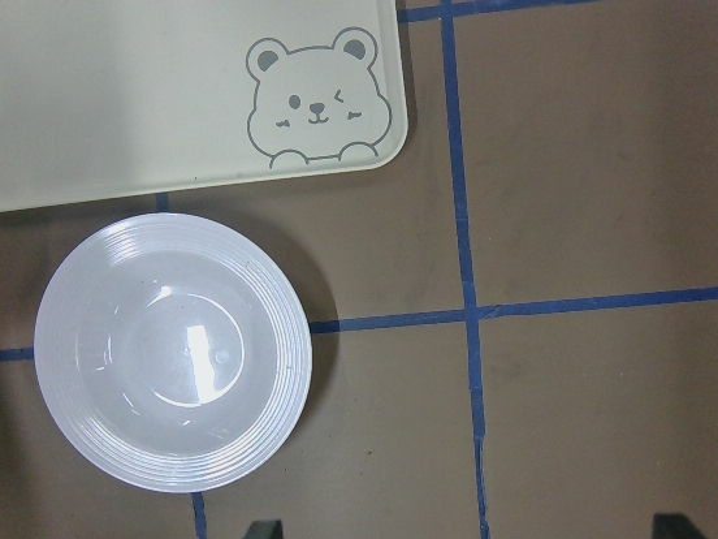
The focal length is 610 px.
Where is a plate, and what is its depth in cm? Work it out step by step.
Location: (174, 345)
Opposite edges: (173, 214), (173, 491)
Size in pixels = 491 − 214 = 277 px
Physical size ≈ 22.3 cm
Depth = focal length × physical size ÷ size in pixels = 610 × 22.3 ÷ 277 = 49.1 cm
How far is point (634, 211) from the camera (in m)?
0.481
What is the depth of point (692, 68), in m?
0.469
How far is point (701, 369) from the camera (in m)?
0.490
